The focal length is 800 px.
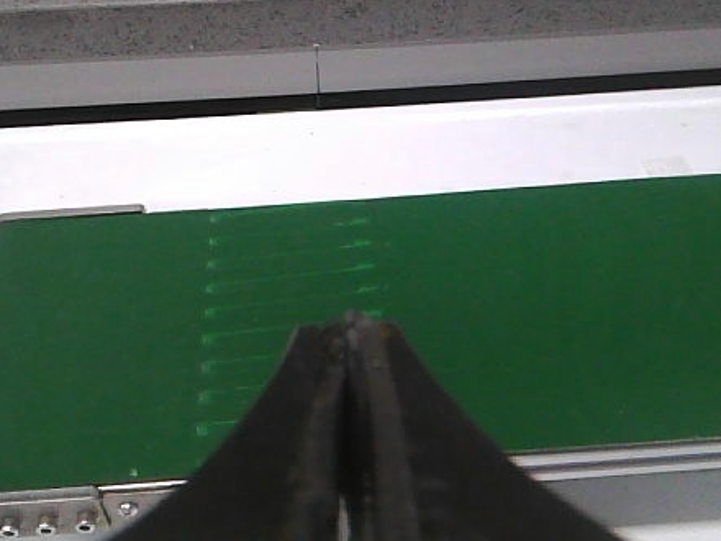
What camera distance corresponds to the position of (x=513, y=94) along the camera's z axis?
23.29 inches

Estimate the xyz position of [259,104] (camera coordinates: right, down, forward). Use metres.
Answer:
(-0.074, -0.122, 0.581)

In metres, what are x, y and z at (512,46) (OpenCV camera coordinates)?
(0.107, -0.157, 0.557)

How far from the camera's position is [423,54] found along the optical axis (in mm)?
557

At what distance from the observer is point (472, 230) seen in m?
0.404

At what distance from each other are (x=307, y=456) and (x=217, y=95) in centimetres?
52.1

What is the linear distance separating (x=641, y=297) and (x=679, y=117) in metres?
0.245

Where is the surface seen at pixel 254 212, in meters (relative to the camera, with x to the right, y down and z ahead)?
(-0.055, -0.030, 0.414)

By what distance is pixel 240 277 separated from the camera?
386 mm

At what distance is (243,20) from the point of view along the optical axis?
515 millimetres

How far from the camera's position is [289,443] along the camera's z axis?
0.084 metres

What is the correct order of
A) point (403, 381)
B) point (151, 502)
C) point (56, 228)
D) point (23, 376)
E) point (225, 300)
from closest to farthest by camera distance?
1. point (403, 381)
2. point (151, 502)
3. point (23, 376)
4. point (225, 300)
5. point (56, 228)

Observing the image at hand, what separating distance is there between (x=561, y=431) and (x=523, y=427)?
0.58 inches

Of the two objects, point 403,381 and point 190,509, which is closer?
point 190,509

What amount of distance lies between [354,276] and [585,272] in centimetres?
10.9

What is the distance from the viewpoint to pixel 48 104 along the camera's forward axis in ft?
1.855

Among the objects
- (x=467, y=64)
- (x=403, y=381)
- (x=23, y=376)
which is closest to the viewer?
(x=403, y=381)

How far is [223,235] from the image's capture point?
404 millimetres

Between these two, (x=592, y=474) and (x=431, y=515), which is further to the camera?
(x=592, y=474)

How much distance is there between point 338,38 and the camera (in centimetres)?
53.2

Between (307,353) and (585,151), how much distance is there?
47.5 cm

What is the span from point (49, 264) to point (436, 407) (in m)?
0.340
